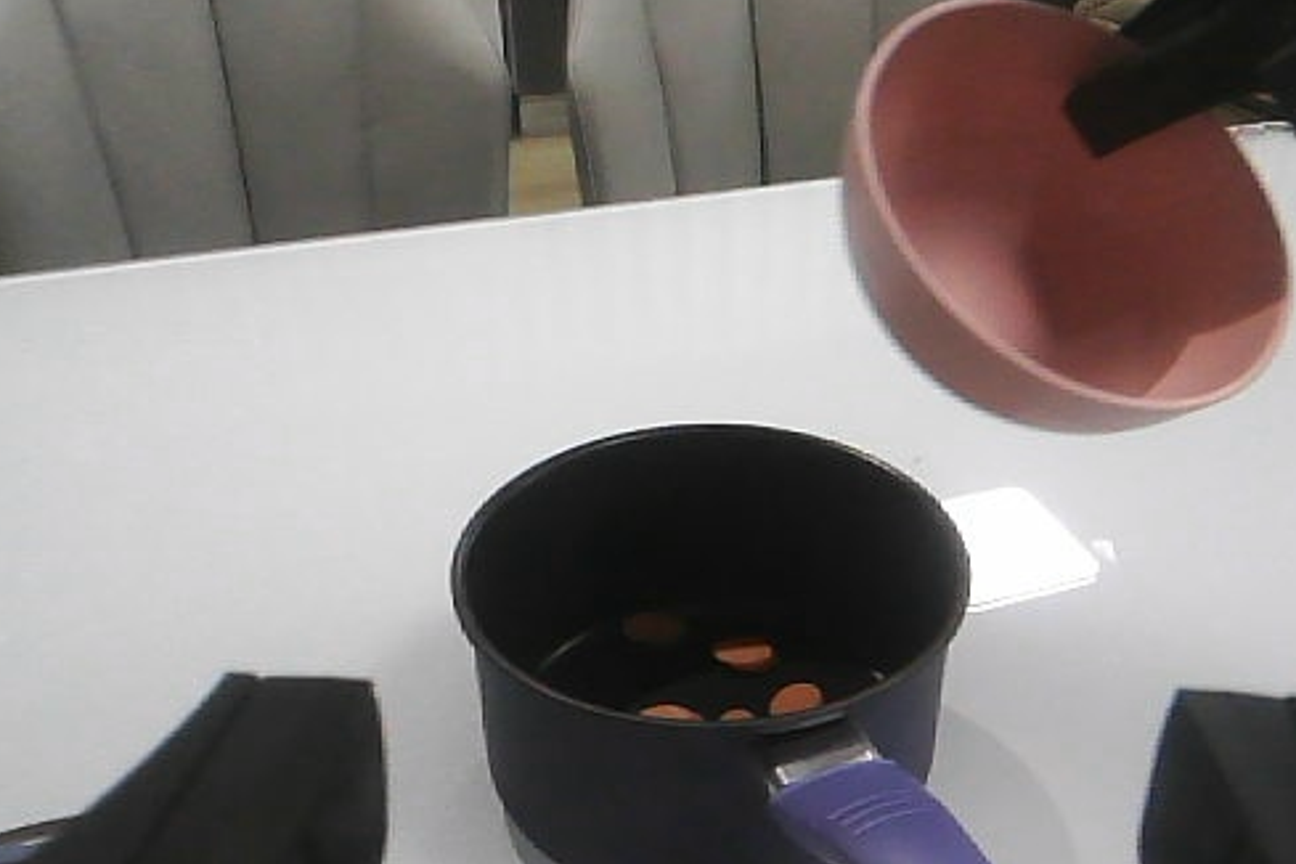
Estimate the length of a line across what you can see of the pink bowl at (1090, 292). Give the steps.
Physical span: about 12.4 cm
Edge pixels: (867, 68), (1237, 390)
Span in the image = sqrt((1237 - 867)^2 + (390 - 68)^2) = 490 px
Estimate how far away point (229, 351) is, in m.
0.73
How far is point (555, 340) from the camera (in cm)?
75.7
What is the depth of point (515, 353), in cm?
74.3
